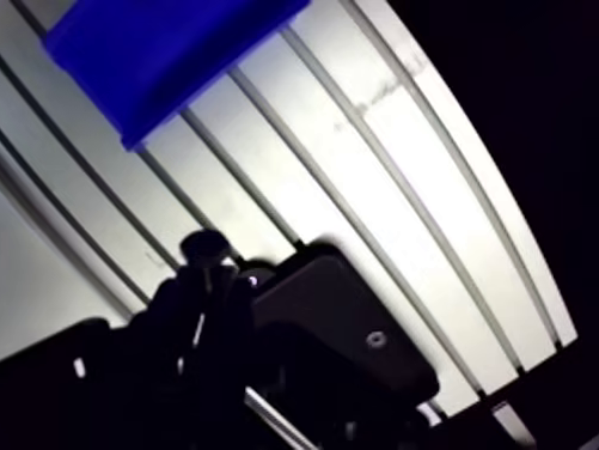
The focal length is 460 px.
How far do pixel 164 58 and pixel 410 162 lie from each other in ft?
0.688

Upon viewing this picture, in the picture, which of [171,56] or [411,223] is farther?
[411,223]

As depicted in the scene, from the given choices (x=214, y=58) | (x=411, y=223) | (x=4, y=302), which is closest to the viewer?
(x=214, y=58)

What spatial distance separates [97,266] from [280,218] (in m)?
0.180

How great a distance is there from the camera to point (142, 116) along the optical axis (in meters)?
0.322

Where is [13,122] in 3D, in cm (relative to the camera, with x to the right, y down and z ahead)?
(-25.6, -9.4, 34.6)

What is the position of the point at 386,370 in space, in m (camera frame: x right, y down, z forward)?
(0.087, 0.144, 0.434)

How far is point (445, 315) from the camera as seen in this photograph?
0.410 metres

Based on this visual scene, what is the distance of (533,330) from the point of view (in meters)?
0.416

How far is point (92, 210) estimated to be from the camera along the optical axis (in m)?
0.378

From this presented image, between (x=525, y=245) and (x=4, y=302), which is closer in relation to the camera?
(x=525, y=245)

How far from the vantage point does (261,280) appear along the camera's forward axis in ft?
1.291

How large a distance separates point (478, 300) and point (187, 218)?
10.96 inches

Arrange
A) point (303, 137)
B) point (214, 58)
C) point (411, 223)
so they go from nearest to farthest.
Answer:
1. point (214, 58)
2. point (303, 137)
3. point (411, 223)

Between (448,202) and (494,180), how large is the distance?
4.4cm

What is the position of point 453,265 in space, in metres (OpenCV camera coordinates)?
(0.139, 0.035, 0.396)

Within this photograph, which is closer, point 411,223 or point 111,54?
point 111,54

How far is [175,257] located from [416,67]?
10.06 inches

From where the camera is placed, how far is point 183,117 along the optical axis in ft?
1.141

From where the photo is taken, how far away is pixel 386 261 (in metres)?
0.395

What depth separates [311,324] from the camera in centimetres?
41.4

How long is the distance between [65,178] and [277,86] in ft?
0.668

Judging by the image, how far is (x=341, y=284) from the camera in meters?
0.397
